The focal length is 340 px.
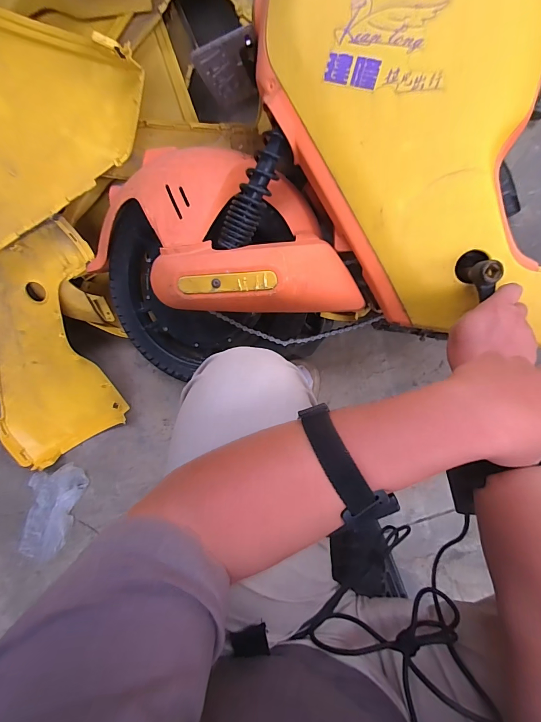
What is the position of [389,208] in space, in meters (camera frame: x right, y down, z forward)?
(0.149, -0.193, 0.446)

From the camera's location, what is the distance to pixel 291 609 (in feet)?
1.112

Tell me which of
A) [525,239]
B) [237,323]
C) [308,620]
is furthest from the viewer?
[525,239]

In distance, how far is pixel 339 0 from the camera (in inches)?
15.52

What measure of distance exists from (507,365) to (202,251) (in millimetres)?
406

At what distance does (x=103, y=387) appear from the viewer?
0.730m

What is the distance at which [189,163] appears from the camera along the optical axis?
1.720ft

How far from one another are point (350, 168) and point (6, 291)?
674 mm

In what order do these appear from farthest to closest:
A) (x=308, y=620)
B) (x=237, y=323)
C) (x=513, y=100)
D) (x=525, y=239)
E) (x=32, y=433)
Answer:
(x=32, y=433)
(x=525, y=239)
(x=237, y=323)
(x=513, y=100)
(x=308, y=620)

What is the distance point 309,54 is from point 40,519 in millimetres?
1046

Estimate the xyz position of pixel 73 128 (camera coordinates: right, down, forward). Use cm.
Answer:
(-33.6, -39.4, 57.4)

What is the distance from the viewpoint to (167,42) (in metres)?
0.631

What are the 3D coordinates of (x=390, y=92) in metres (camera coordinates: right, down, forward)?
(0.137, -0.309, 0.407)

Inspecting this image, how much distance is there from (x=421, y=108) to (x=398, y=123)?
0.091 feet

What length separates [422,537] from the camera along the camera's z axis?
74.3 centimetres

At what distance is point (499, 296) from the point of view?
0.415 meters

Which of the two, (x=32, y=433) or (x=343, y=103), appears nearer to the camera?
(x=343, y=103)

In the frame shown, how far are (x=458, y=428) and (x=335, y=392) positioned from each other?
52.7 cm

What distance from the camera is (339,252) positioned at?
519mm

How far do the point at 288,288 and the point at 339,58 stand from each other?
26.5 centimetres

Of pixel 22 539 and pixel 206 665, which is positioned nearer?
pixel 206 665

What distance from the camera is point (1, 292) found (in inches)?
25.84
